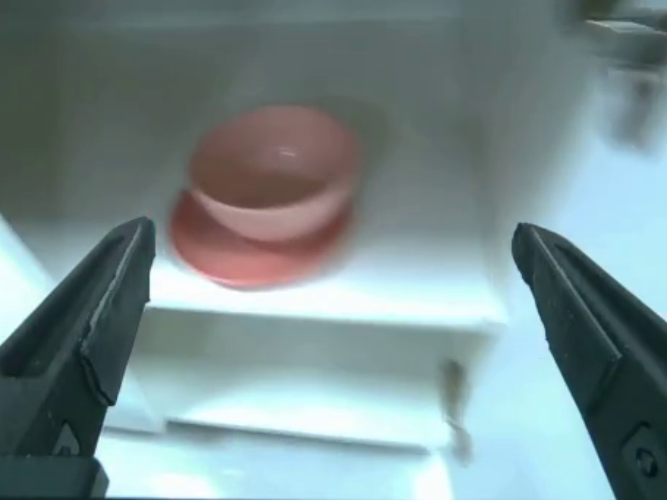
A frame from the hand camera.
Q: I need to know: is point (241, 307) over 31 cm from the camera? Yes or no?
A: Yes.
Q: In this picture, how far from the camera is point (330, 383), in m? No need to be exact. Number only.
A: 0.67
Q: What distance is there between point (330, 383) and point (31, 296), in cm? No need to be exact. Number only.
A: 41
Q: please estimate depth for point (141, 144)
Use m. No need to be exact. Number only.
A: 0.56
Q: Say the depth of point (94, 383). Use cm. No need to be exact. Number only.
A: 9
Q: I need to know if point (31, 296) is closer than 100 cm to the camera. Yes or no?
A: Yes.
